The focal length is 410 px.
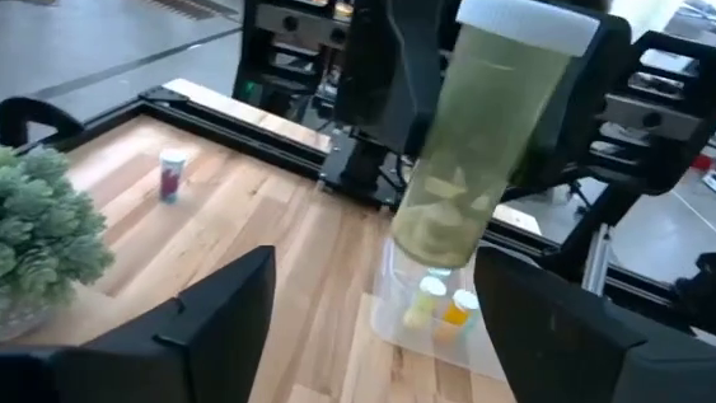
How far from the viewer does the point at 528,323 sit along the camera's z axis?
85mm

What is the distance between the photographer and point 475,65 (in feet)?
0.278

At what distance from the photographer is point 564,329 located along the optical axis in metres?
0.074

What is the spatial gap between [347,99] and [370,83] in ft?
0.035

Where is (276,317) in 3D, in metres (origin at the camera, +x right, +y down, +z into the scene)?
(-0.083, 0.117, 0.416)

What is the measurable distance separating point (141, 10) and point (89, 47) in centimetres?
122.2

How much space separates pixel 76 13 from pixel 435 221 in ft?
13.322

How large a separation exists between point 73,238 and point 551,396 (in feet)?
1.026

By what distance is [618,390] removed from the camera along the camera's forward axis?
63 mm

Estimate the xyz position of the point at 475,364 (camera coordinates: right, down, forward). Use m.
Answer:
(0.126, 0.176, 0.452)

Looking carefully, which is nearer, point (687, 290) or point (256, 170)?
point (256, 170)

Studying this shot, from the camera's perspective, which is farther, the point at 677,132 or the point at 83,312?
the point at 83,312

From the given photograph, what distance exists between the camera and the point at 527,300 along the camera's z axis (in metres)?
0.085

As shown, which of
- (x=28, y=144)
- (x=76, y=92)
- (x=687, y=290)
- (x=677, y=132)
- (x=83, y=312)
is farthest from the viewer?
(x=76, y=92)

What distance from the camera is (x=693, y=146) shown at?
151mm

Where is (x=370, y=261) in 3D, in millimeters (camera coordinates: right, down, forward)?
(16, 78, 541)

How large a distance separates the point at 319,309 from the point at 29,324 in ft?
0.826

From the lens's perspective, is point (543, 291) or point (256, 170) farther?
point (256, 170)

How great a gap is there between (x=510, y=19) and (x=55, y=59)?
3.144m

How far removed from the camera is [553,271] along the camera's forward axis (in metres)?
0.675

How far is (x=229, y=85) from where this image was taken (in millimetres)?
3018

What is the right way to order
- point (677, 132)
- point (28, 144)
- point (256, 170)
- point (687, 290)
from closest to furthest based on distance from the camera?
1. point (677, 132)
2. point (28, 144)
3. point (256, 170)
4. point (687, 290)

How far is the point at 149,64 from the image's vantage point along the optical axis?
284.1 centimetres
